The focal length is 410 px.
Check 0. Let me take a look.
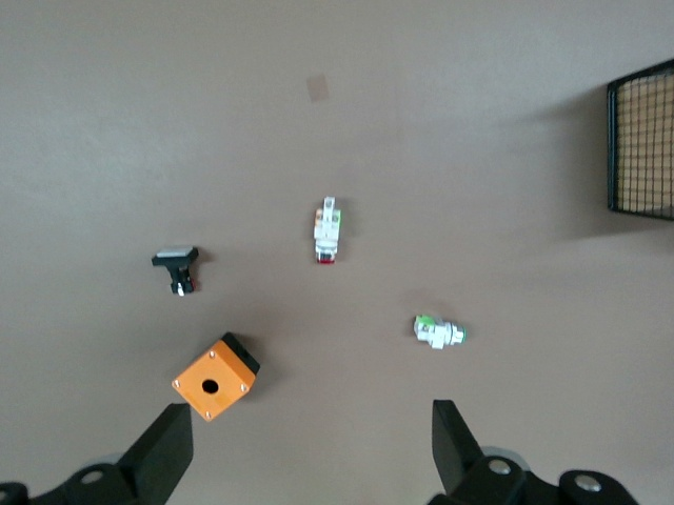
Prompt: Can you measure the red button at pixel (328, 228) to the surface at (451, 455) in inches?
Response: 15.4

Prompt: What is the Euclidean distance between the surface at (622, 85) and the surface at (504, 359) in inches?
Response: 14.4

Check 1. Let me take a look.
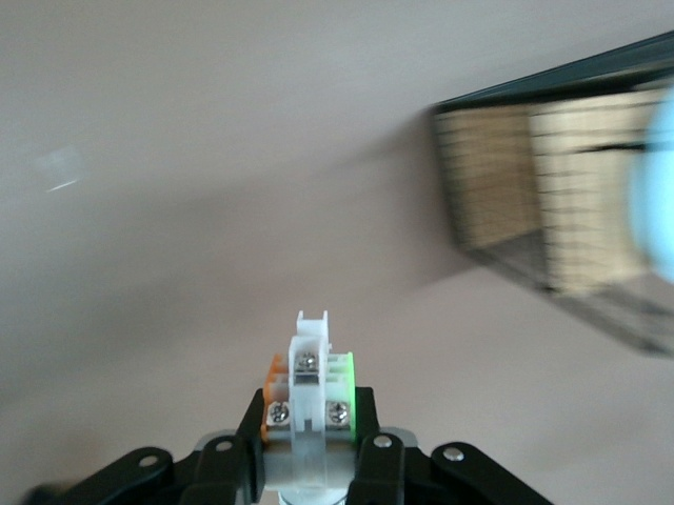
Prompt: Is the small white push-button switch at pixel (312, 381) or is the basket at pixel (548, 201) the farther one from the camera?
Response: basket

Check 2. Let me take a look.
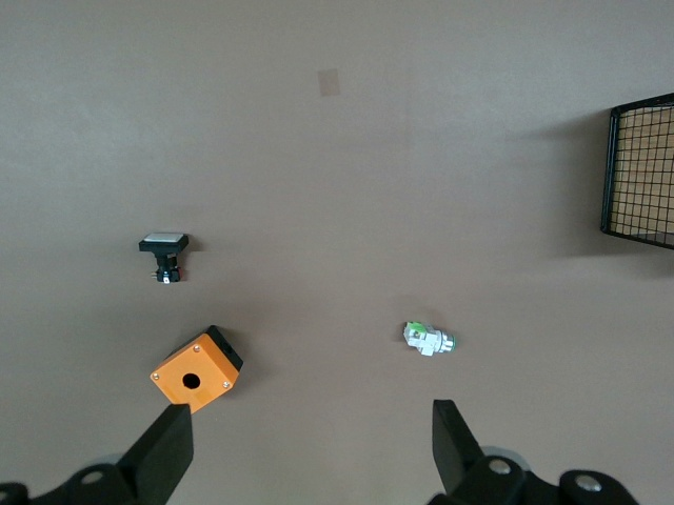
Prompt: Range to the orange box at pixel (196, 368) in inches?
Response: 19.6

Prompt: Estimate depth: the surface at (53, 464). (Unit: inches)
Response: 23.4

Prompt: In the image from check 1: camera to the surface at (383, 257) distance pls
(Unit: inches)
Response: 17.6

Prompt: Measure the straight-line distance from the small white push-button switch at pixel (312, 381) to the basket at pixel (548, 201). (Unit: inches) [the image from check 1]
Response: 8.9

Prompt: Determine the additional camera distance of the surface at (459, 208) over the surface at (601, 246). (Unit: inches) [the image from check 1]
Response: 5.8

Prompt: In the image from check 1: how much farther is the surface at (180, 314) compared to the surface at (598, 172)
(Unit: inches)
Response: 5.9

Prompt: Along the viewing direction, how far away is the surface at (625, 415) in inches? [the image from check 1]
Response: 23.6

